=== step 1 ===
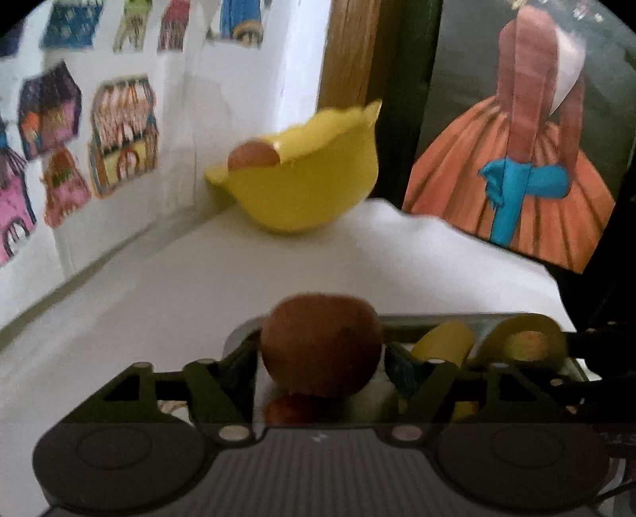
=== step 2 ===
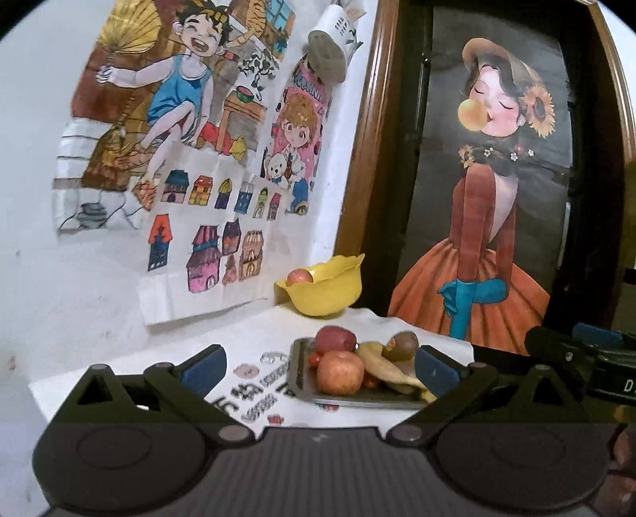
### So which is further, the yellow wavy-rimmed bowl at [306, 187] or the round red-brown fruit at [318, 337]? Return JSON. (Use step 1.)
{"answer": "yellow wavy-rimmed bowl"}

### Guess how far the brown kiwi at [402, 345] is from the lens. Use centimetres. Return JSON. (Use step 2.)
{"answer_cm": 45.9}

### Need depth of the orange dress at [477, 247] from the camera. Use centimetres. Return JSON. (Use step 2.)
{"answer_cm": 92.2}

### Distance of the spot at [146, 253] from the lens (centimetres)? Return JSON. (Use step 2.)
{"answer_cm": 35.6}

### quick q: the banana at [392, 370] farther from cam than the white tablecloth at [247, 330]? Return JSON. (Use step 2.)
{"answer": false}

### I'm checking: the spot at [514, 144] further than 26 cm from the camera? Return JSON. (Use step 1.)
{"answer": true}

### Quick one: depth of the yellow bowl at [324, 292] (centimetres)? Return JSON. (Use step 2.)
{"answer_cm": 64.0}

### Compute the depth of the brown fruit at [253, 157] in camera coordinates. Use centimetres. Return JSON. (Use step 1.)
{"answer_cm": 31.7}

